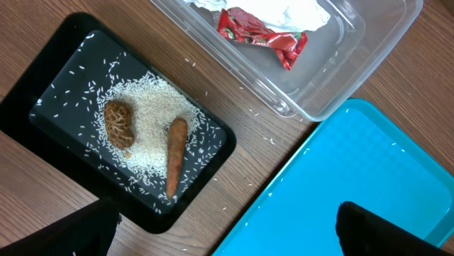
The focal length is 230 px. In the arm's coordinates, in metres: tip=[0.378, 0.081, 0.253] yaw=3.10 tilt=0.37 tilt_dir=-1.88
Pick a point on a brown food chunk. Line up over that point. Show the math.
Brown food chunk: pixel (117, 109)
Where the gripper would land: (209, 134)
Gap right in the image: about -0.125 m
Gap up in the image: about 0.037 m
Image right, in the arm's axes = (cos(yaw), sin(yaw)) = (cos(3.10), sin(3.10)) = (-0.999, 0.042)
Image up, in the arm's axes = (-sin(yaw), cos(yaw)) = (-0.042, -0.999)
Move = gap right * image right + gap up * image up = -0.125 * (-0.999, 0.042) + 0.037 * (-0.042, -0.999) = (0.123, -0.042) m
New position = tip + move = (0.378, 0.081) + (0.123, -0.042) = (0.501, 0.039) m
Distance to move = sqrt(0.123^2 + (-0.042)^2) = 0.130 m
Lined up before the move (within 0.02 m)? 0.130 >= 0.02, so no
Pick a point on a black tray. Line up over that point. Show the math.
Black tray: pixel (46, 134)
Where the gripper would land: (209, 134)
Gap right in the image: about -0.234 m
Gap up in the image: about 0.000 m
Image right, in the arm's axes = (cos(yaw), sin(yaw)) = (cos(3.10), sin(3.10)) = (-0.999, 0.042)
Image up, in the arm's axes = (-sin(yaw), cos(yaw)) = (-0.042, -0.999)
Move = gap right * image right + gap up * image up = -0.234 * (-0.999, 0.042) + 0.000 * (-0.042, -0.999) = (0.234, -0.010) m
New position = tip + move = (0.378, 0.081) + (0.234, -0.010) = (0.612, 0.071) m
Distance to move = sqrt(0.234^2 + (-0.010)^2) = 0.234 m
Lined up before the move (within 0.02 m)? 0.234 >= 0.02, so no
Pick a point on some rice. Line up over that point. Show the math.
Rice: pixel (158, 103)
Where the gripper would land: (209, 134)
Gap right in the image: about -0.075 m
Gap up in the image: about 0.046 m
Image right, in the arm's axes = (cos(yaw), sin(yaw)) = (cos(3.10), sin(3.10)) = (-0.999, 0.042)
Image up, in the arm's axes = (-sin(yaw), cos(yaw)) = (-0.042, -0.999)
Move = gap right * image right + gap up * image up = -0.075 * (-0.999, 0.042) + 0.046 * (-0.042, -0.999) = (0.073, -0.049) m
New position = tip + move = (0.378, 0.081) + (0.073, -0.049) = (0.451, 0.032) m
Distance to move = sqrt(0.073^2 + (-0.049)^2) = 0.088 m
Lined up before the move (within 0.02 m)? 0.088 >= 0.02, so no
